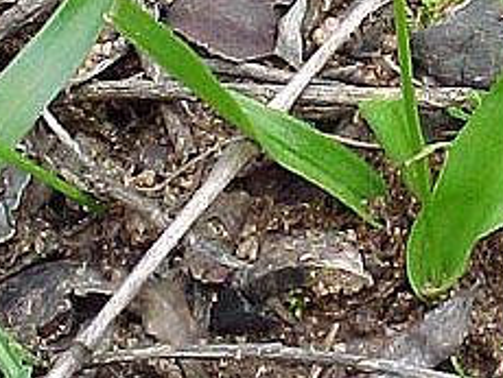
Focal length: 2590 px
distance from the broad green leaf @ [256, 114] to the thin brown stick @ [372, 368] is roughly 6.2 cm
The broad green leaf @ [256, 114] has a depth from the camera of 55.4 cm.
